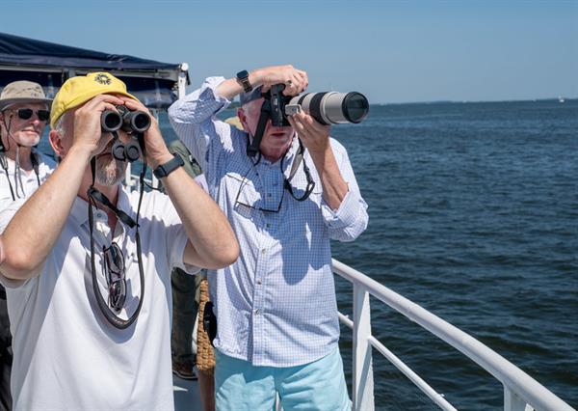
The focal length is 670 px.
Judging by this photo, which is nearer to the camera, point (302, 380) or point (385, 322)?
point (302, 380)

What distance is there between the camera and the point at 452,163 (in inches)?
1271

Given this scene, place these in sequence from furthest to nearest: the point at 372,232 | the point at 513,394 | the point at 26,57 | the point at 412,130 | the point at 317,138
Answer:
the point at 412,130, the point at 372,232, the point at 26,57, the point at 317,138, the point at 513,394

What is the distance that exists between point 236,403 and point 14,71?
3.85 metres

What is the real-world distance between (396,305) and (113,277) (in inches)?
44.6

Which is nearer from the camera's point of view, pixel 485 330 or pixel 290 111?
pixel 290 111

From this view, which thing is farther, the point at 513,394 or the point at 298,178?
the point at 298,178

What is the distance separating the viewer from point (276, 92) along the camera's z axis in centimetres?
243

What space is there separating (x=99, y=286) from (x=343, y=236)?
99cm

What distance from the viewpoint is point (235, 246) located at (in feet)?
6.32

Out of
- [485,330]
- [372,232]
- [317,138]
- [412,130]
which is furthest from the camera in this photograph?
[412,130]

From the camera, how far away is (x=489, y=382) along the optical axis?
8125mm

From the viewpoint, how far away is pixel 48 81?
17.4 ft

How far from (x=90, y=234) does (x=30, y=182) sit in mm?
2049

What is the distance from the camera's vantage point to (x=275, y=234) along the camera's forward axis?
241 cm

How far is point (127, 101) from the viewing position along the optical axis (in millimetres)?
1786

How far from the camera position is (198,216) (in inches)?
71.8

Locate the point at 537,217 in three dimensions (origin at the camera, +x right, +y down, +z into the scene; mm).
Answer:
(6778, 329, 18312)

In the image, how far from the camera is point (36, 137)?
12.2 feet

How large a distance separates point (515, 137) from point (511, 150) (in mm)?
12450

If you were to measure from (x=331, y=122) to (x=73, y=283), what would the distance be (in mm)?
990

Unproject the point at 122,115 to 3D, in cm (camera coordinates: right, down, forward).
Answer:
(-43, -23, 175)

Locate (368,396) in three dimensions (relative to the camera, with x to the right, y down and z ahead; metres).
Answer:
(0.35, 0.84, 2.95)
